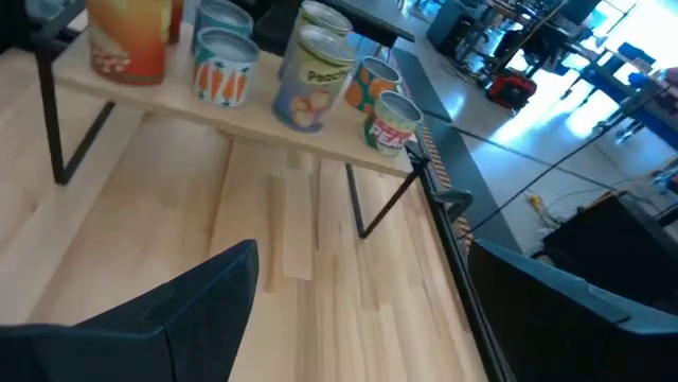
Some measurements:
Suppose someone pokes the orange can at (128, 22) so it slides left in the picture; does it go toward the centre or away from the centre of the frame?
away from the centre

Would choosing the orange can at (128, 22) be an error if the request was for whichever of the orange can at (128, 22) and the blue-sided can at (231, 15) is further right in the image?
yes

